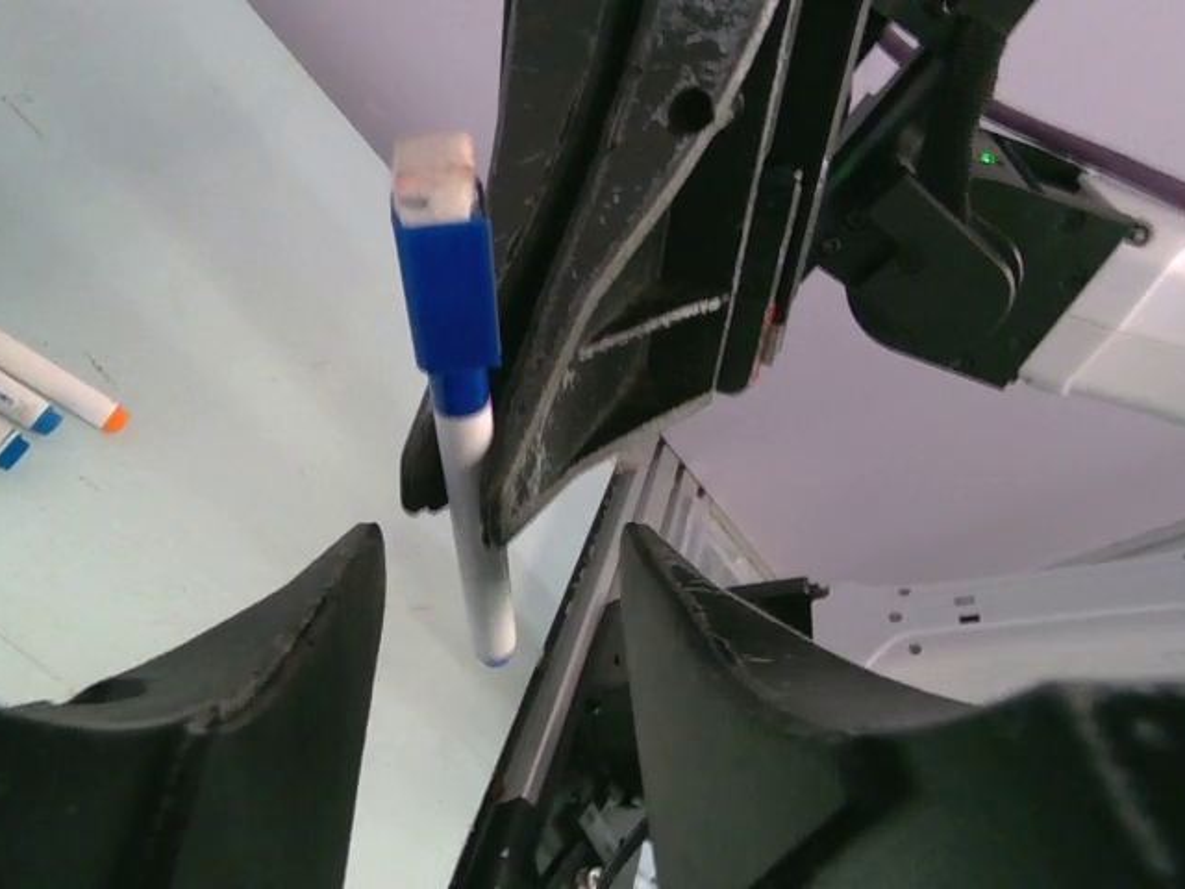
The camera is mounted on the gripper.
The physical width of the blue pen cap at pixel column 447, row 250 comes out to 0.012 metres.
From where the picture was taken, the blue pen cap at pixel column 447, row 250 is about 0.100 metres away.
